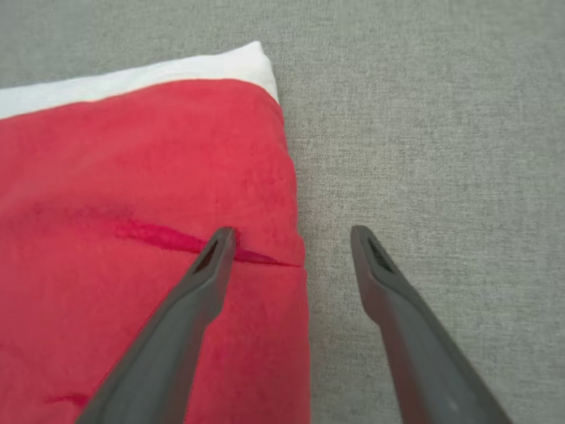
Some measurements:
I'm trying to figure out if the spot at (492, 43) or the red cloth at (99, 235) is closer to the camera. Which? The red cloth at (99, 235).
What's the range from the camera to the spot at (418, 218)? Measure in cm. 13.2 centimetres.
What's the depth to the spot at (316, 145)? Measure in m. 0.145 metres.
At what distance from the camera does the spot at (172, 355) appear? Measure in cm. 6.3 centimetres.
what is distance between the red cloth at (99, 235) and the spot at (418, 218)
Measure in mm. 132 millimetres.
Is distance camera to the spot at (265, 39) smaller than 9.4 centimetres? No.
